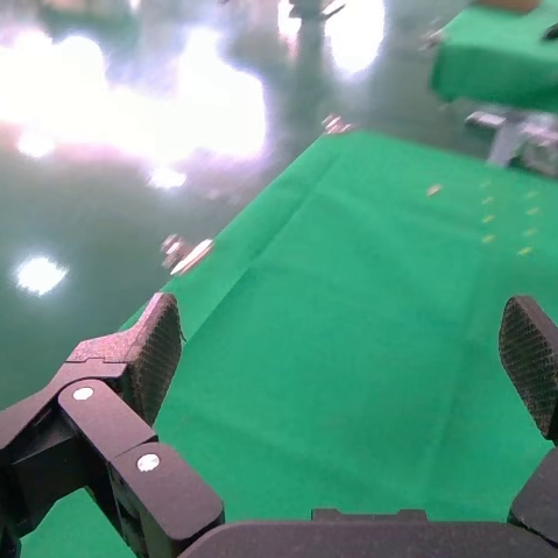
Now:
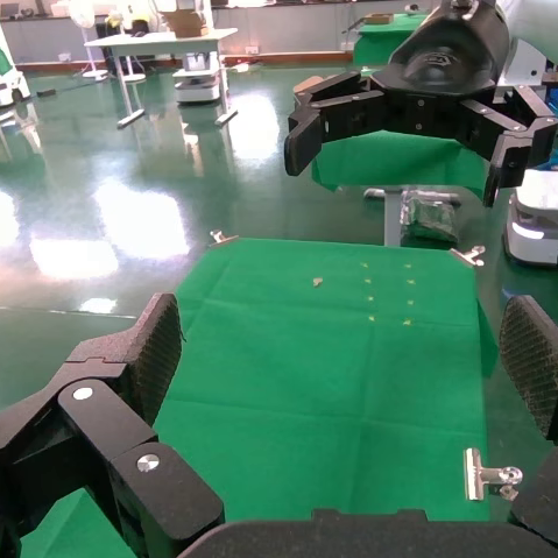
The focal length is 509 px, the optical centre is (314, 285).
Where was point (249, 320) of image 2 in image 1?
[360, 215]
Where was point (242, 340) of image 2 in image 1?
[352, 233]
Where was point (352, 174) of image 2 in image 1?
[474, 88]
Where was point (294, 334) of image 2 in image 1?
[405, 238]
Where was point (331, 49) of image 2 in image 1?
out of view
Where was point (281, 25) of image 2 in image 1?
out of view
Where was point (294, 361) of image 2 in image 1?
[403, 265]
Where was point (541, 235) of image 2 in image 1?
out of view
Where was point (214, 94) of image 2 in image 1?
out of view
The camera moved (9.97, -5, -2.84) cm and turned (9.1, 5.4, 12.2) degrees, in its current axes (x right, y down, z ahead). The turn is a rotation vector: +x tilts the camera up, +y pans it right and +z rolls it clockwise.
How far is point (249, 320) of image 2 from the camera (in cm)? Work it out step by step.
In image 1: (360, 215)
Lens distortion: small
Without the rotation = (360, 215) rotated by (-9.1, -5.4, -12.2) degrees = (305, 293)
Disparity in x = 305 − 249 = 56 px
Pixels from centre = 305 − 314 = -9 px
Depth = (focal length × move right − pixels from centre × move ahead) ÷ disparity = (509 × 9.97 − (-9) × (-2.84)) ÷ 56 = (5074.73 − 25.56) ÷ 56 = 5049.17 ÷ 56 = 90.2 cm
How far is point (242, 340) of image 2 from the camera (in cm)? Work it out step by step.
In image 1: (352, 233)
Lens distortion: small
Without the rotation = (352, 233) rotated by (-9.1, -5.4, -12.2) degrees = (301, 312)
Disparity in x = 301 − 242 = 59 px
Pixels from centre = 301 − 314 = -13 px
Depth = (focal length × move right − pixels from centre × move ahead) ÷ disparity = (509 × 9.97 − (-13) × (-2.84)) ÷ 59 = (5074.73 − 36.92) ÷ 59 = 5037.81 ÷ 59 = 85.4 cm
